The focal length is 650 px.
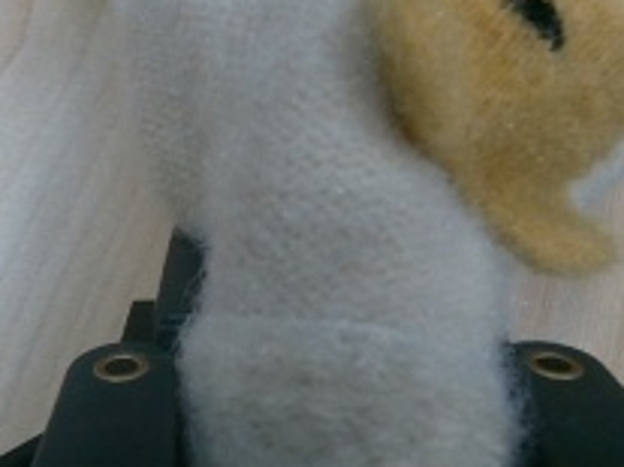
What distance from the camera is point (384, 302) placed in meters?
0.071

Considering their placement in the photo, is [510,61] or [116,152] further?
[116,152]

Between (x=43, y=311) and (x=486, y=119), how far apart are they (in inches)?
3.87

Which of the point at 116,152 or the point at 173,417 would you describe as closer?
the point at 173,417

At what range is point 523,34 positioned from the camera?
7.9 centimetres

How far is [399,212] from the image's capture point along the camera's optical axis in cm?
7.4

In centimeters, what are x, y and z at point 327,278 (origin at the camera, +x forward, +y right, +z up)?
(7.2, 0.2, -0.5)

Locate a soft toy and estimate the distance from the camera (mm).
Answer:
(339,369), 67 mm

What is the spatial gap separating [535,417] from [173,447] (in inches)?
1.55

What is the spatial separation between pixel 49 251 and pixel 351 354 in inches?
3.72

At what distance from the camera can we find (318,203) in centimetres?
7.4

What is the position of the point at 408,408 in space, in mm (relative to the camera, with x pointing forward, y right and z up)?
(66, 10, -18)

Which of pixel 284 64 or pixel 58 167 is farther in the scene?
pixel 58 167

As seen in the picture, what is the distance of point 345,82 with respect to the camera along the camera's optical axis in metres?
0.077

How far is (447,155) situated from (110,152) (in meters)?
0.097

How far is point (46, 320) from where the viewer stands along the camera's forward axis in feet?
0.435

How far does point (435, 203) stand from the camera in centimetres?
7.7

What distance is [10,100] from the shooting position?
152mm
